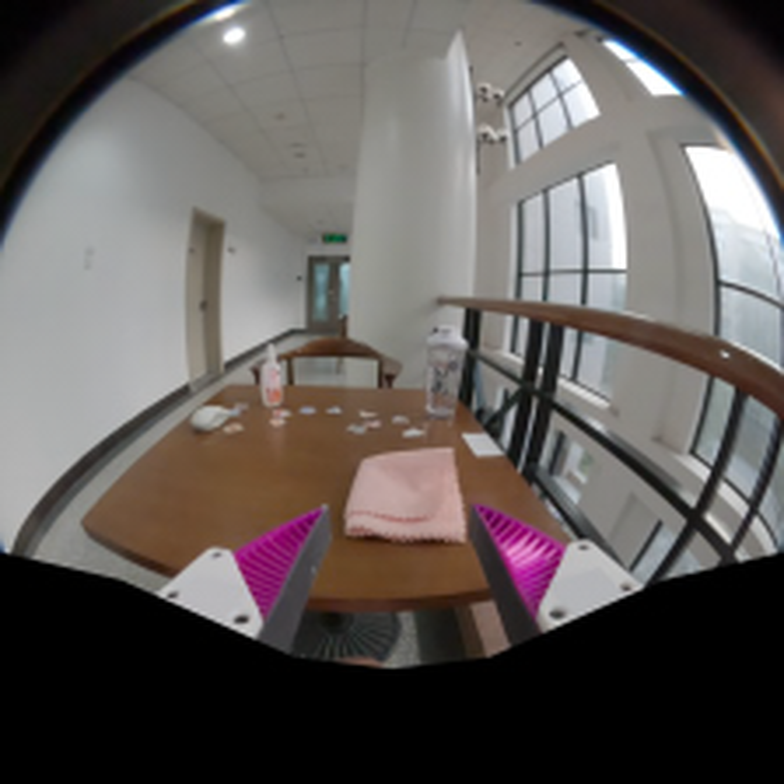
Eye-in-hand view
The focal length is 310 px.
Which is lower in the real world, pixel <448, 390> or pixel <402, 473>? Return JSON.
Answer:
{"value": "pixel <402, 473>"}
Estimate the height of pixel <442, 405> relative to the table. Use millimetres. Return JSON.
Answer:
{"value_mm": 38}
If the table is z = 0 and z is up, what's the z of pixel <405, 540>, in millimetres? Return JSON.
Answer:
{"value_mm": 0}
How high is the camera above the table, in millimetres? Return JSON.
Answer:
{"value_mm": 269}
